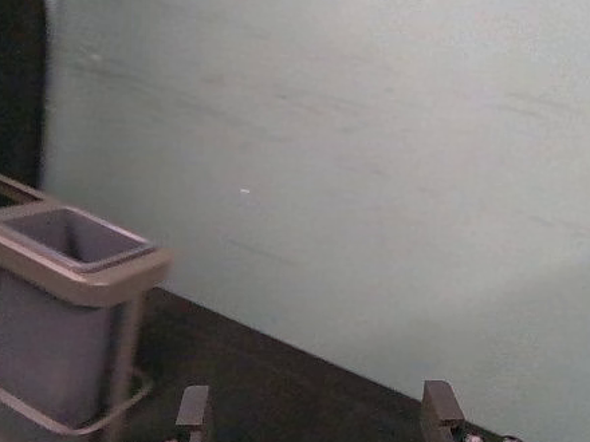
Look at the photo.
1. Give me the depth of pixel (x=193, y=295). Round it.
93 cm
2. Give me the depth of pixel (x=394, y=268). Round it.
79 cm
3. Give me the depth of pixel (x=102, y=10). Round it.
86 cm
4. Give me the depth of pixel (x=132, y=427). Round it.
39 cm
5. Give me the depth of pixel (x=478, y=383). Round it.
79 cm
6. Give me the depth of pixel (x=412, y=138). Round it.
74 cm
